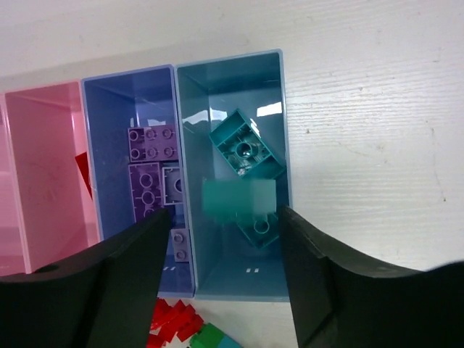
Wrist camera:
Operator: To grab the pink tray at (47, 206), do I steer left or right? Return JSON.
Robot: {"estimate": "left"}
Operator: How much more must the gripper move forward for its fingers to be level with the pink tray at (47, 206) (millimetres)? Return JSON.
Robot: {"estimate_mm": 64}
